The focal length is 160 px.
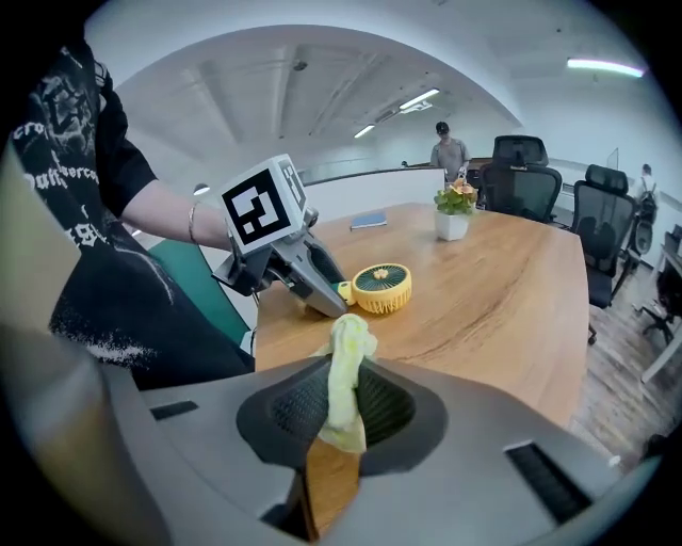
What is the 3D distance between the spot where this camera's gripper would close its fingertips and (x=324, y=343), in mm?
81

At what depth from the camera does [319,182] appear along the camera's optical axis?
82.2 cm

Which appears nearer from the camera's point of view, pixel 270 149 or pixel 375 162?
pixel 270 149

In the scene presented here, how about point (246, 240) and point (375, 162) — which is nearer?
point (246, 240)

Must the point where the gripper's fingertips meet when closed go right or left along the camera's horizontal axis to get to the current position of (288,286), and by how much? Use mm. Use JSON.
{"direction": "left", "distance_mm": 56}

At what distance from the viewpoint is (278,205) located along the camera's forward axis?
0.401 ft

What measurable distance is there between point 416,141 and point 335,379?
6180 millimetres

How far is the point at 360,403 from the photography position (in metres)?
0.085

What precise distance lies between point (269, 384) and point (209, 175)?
22.019 feet

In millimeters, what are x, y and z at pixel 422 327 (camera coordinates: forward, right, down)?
(173, 91, 60)

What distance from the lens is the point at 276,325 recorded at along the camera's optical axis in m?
0.226

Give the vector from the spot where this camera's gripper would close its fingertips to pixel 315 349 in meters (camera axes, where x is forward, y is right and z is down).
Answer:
(0.070, -0.026, 0.032)

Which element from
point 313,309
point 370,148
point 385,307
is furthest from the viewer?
point 370,148

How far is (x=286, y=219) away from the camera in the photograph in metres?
0.127

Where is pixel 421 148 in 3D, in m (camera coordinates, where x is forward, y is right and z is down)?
(3.928, 2.389, -3.959)

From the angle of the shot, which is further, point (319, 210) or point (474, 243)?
point (319, 210)

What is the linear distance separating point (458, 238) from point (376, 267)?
0.976 ft

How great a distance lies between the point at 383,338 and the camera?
0.568 feet

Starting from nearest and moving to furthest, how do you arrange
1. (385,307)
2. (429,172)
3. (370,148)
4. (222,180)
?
(385,307) < (429,172) < (222,180) < (370,148)

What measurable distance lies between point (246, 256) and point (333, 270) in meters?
0.124

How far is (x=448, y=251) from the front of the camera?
0.321 metres

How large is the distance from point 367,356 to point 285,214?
0.127 meters

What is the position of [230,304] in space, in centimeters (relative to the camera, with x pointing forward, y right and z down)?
(86.8, -70.3, 17.4)

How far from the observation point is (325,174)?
16.543 feet

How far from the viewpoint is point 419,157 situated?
4.101 metres

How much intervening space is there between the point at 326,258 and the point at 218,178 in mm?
6443

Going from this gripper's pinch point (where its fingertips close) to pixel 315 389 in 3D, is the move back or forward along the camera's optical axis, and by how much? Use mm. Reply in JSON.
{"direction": "back", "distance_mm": 29}
